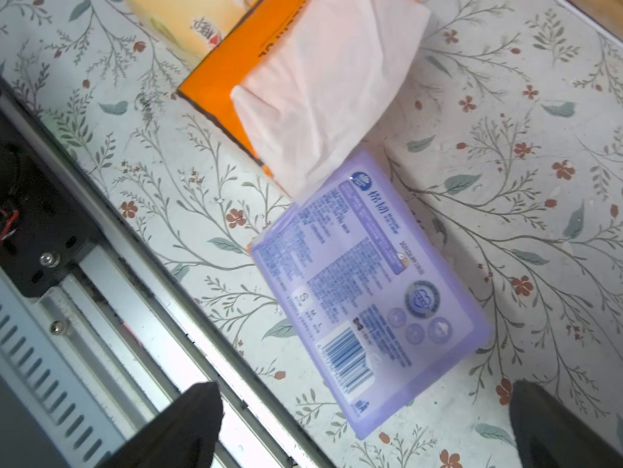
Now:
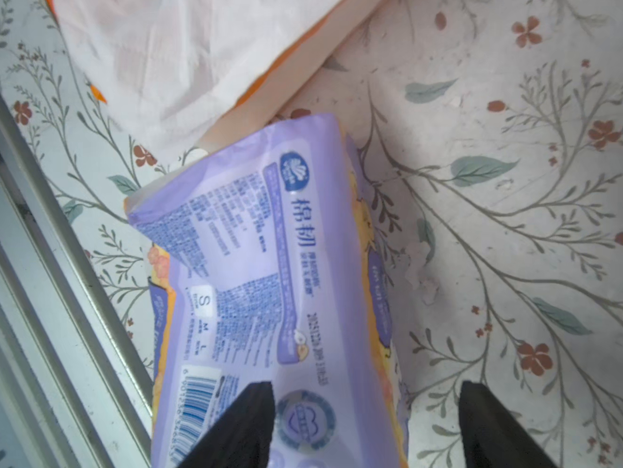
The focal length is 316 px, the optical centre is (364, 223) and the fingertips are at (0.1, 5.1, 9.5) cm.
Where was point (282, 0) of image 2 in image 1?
[361, 110]
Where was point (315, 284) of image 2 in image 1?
[397, 227]
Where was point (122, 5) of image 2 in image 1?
[280, 124]
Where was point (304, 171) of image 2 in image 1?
[368, 178]
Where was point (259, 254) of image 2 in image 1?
[344, 235]
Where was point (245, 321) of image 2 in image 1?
[344, 284]
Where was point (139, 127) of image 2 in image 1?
[292, 183]
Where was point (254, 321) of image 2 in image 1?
[354, 277]
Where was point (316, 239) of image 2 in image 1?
[388, 207]
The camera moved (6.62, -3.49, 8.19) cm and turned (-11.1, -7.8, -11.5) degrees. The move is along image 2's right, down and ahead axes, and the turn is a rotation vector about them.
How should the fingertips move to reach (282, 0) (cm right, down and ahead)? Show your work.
Same point in image 1: (361, 110)
Lens distortion: small
Corrected for the turn = (361, 110) rotated by (11.1, 7.8, 11.5) degrees = (438, 39)
Disparity in x = 438 - 282 = 156 px
Pixels from centre = 438 - 364 = 74 px
Depth = (focal length × move right - pixels from centre × move ahead) / disparity = (316 × 6.62 - 74 × 8.19) / 156 = (2091.92 - 606.06) / 156 = 1485.86 / 156 = 9.5 cm
Right of the camera ≈ -2.5 cm
Down from the camera ≈ -6.2 cm
From the fingertips = (right, down, depth) - fingertips = (-2.5, -6.2, 9.5) - (0.1, 5.1, 9.5) = (-2.6, -11.3, 0.0) cm
If I closed now, would that point be between the fingertips? no
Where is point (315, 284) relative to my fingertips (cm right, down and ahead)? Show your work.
Same point in image 1: (397, 227)
Lens distortion: small
Corrected for the turn = (397, 227) rotated by (11.1, 7.8, 11.5) degrees = (447, 176)
Disparity in x = 447 - 315 = 132 px
Pixels from centre = 447 - 364 = 83 px
Depth = (focal length × move right - pixels from centre × move ahead) / disparity = (316 × 6.62 - 83 × 8.19) / 132 = (2091.92 - 679.77) / 132 = 1412.15 / 132 = 10.7 cm
Right of the camera ≈ -1.7 cm
Down from the camera ≈ 1.9 cm
From the fingertips = (right, down, depth) - fingertips = (-1.7, 1.9, 10.7) - (0.1, 5.1, 9.5) = (-1.8, -3.2, 1.2) cm
If I closed now, would that point be between the fingertips? no
